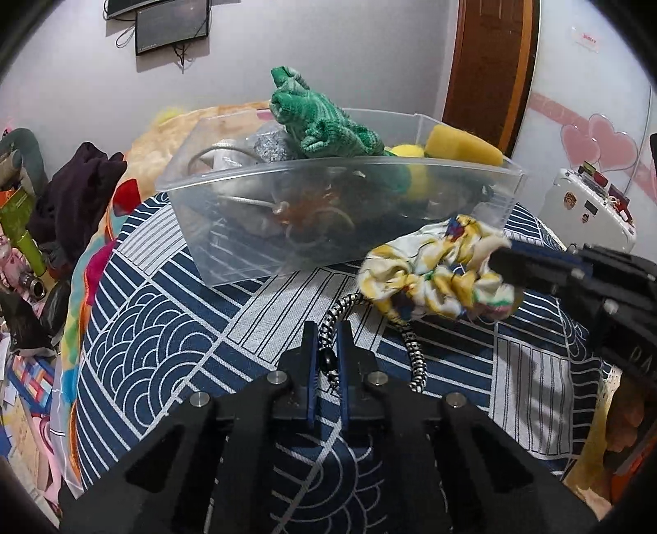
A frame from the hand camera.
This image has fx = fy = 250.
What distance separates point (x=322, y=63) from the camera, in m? Around 1.198 metres
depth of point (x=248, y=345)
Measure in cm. Around 12.0 centimetres
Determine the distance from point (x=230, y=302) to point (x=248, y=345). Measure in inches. Around 1.2 inches
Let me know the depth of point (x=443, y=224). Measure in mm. Around 136 millimetres
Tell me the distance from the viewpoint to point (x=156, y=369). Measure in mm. Around 100 millimetres
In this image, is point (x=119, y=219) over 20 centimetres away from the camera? Yes
